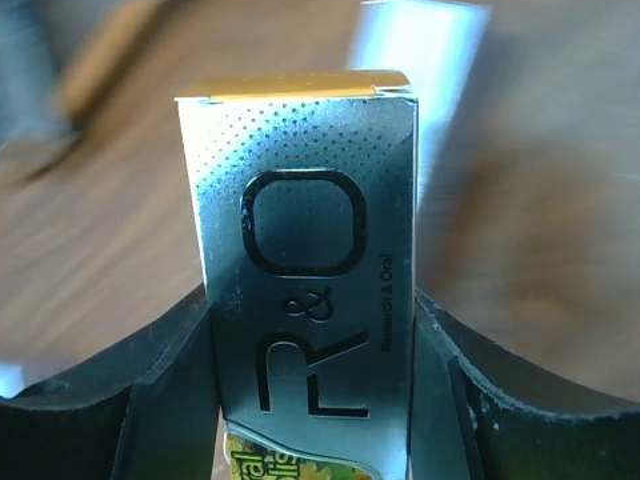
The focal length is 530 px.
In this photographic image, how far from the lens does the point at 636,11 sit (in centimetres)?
19.1

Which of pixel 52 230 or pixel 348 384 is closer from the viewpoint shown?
pixel 348 384

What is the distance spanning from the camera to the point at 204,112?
0.333ft

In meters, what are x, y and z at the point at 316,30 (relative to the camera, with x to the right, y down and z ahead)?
(-0.002, -0.110, 0.270)

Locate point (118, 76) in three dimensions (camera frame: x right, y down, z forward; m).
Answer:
(-0.140, -0.113, 0.358)

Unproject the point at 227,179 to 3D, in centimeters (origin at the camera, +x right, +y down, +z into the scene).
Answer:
(-1.9, -1.2, 10.6)

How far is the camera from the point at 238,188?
107 millimetres

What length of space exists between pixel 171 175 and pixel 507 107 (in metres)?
0.216

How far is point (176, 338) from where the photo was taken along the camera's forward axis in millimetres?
97

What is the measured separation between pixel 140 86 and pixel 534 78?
0.257 m

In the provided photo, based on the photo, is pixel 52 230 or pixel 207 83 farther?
pixel 52 230

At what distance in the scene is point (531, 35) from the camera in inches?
8.35

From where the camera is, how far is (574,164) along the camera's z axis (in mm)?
208

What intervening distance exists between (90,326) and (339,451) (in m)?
0.338

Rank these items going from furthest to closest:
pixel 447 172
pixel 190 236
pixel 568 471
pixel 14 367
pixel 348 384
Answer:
1. pixel 14 367
2. pixel 190 236
3. pixel 447 172
4. pixel 348 384
5. pixel 568 471

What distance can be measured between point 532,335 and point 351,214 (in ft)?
0.494

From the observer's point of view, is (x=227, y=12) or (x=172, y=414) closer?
(x=172, y=414)

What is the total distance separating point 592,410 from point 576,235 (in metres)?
0.186

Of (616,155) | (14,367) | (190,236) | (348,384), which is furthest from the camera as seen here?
(14,367)

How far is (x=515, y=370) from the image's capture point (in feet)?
0.268

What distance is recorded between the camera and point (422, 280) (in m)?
0.249

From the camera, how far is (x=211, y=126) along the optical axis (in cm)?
10.2
